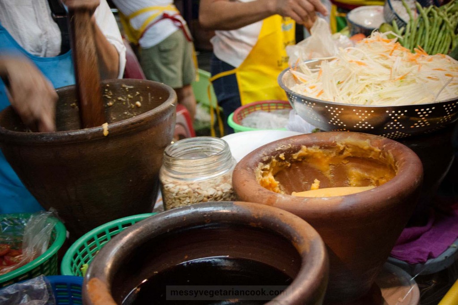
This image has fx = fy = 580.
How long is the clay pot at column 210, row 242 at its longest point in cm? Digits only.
21.4
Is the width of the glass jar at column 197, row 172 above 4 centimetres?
yes
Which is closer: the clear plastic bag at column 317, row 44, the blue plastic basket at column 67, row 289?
blue plastic basket
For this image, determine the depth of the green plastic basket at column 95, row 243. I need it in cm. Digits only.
69.0
